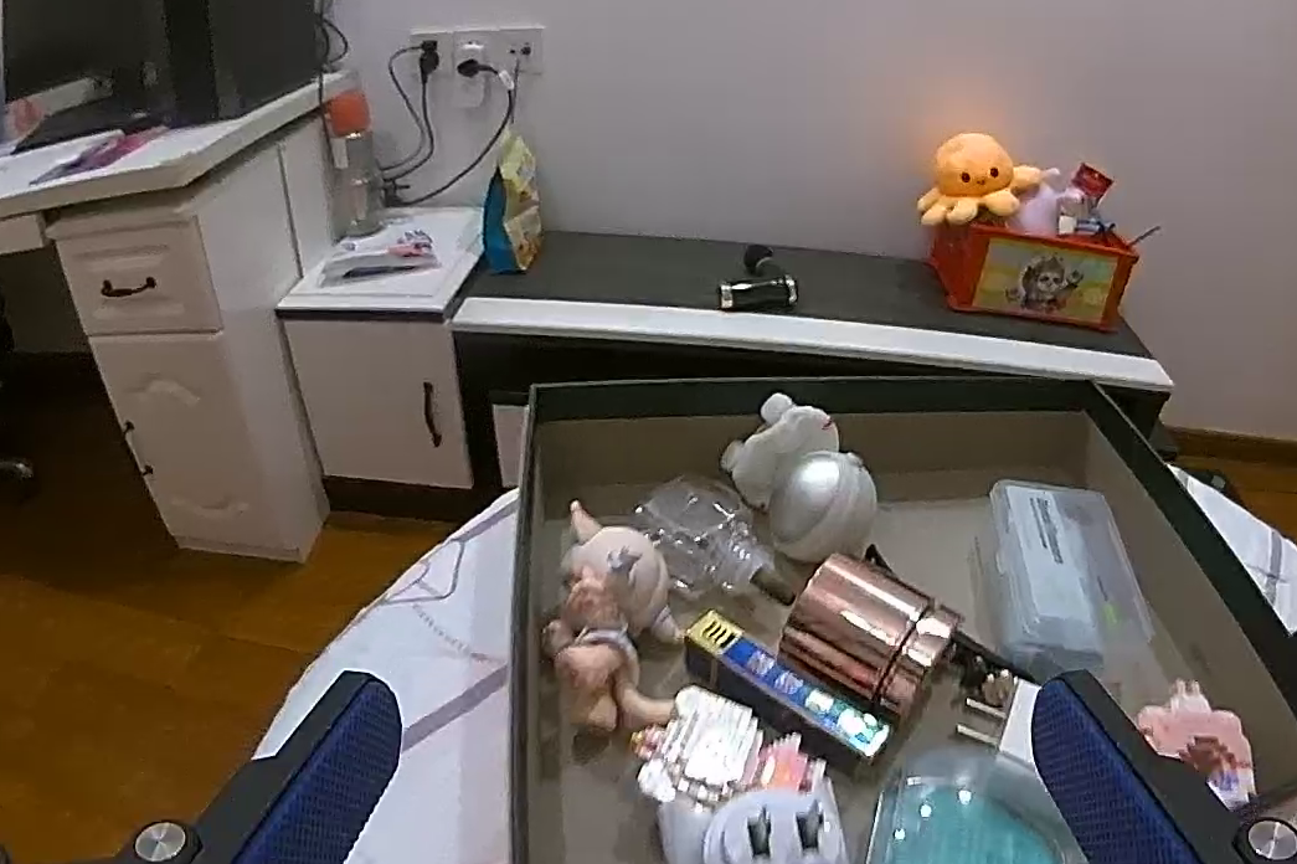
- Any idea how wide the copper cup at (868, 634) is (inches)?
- 2.0 inches.
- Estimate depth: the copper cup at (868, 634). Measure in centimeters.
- 24.3 centimeters.
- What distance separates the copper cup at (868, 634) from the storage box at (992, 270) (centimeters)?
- 109.4 centimeters.
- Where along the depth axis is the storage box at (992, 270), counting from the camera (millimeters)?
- 1186 millimeters.
